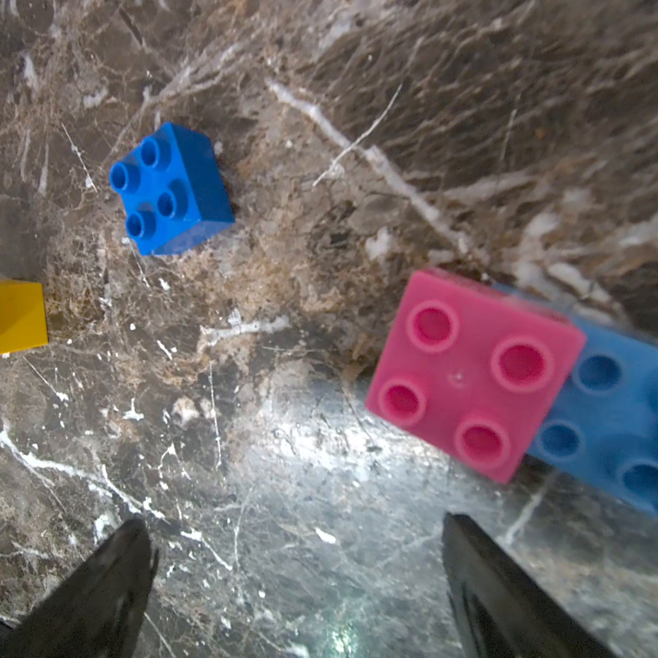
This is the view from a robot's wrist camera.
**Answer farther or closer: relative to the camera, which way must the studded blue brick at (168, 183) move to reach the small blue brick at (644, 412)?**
closer

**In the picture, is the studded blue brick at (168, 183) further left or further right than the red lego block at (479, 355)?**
left

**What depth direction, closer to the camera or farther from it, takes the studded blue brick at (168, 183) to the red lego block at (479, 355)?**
closer

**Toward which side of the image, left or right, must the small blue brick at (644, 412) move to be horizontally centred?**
left

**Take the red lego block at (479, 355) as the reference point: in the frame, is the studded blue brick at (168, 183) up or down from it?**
up

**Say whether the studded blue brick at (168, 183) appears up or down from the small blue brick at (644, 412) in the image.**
up

